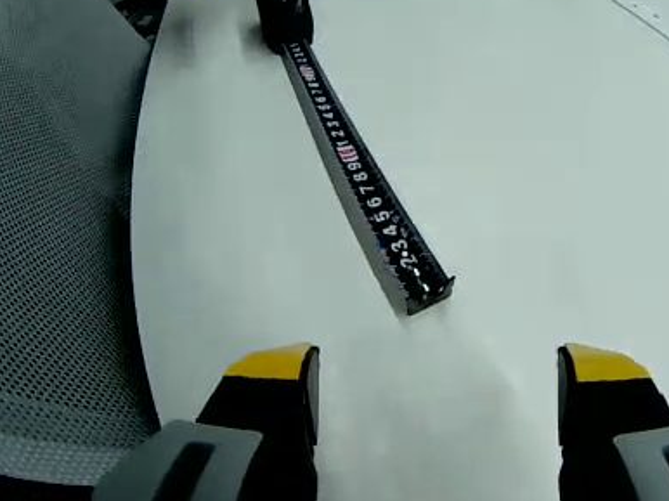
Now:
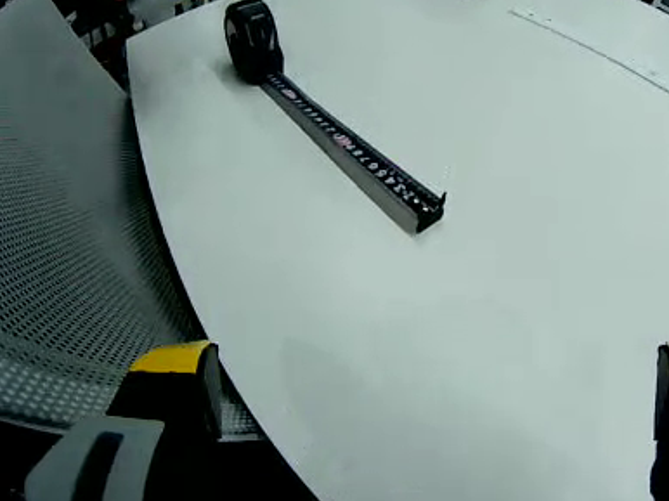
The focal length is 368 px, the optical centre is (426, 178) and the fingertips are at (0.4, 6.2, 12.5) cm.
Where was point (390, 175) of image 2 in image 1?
[393, 223]
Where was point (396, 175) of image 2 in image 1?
[399, 224]
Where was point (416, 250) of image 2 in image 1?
[406, 337]
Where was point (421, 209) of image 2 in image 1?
[419, 286]
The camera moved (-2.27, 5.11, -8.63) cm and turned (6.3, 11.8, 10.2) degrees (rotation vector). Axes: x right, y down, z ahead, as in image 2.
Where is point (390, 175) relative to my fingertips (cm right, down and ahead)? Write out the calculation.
Match in image 1: (393, 223)
Lens distortion: small
Without the rotation = (393, 223) rotated by (-6.3, -11.8, -10.2) degrees = (326, 280)
Disparity in y = 280 − 175 = 105 px
Pixels from centre = 280 − 178 = 102 px
Depth = (focal length × move down − pixels from centre × move ahead) / disparity = (368 × 5.11 − 102 × (-8.63)) / 105 = (1880.48 − (-880.26)) / 105 = 2760.74 / 105 = 26.3 cm
Right of the camera = (x − centre x) × depth / focal length = (390 − 426) × 26.3 / 368 = -2.6 cm
Down from the camera = (y − centre y) × depth / focal length = (175 − 178) × 26.3 / 368 = -0.2 cm
Offset = (right, down, depth) − fingertips = (-2.6, -0.2, 26.3) − (0.4, 6.2, 12.5) = (-3.0, -6.4, 13.8) cm
Is that point where the fingertips would close? no
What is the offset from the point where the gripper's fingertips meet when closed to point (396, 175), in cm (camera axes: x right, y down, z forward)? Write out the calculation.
Match in image 1: (399, 224)
Lens distortion: small
Without the rotation = (399, 224) rotated by (-6.3, -11.8, -10.2) degrees = (332, 279)
Disparity in y = 279 − 175 = 104 px
Pixels from centre = 279 − 178 = 101 px
Depth = (focal length × move down − pixels from centre × move ahead) / disparity = (368 × 5.11 − 101 × (-8.63)) / 104 = (1880.48 − (-871.63)) / 104 = 2752.11 / 104 = 26.5 cm
Right of the camera = (x − centre x) × depth / focal length = (396 − 426) × 26.5 / 368 = -2.2 cm
Down from the camera = (y − centre y) × depth / focal length = (175 − 178) × 26.5 / 368 = -0.2 cm
Offset = (right, down, depth) − fingertips = (-2.2, -0.2, 26.5) − (0.4, 6.2, 12.5) = (-2.6, -6.4, 14.0) cm
Is that point where the fingertips would close? no
